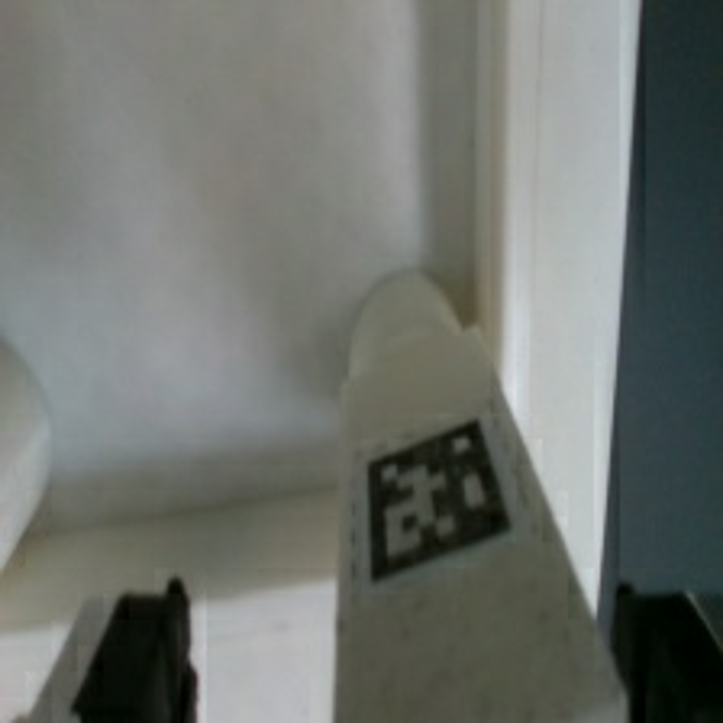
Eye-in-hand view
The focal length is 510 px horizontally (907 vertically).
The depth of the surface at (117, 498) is 0.141 meters.
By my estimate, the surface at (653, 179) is 0.140 meters from the camera.
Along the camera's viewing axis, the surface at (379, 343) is 0.119 meters out.
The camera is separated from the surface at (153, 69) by 0.120 meters.
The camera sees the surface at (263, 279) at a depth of 0.132 meters.
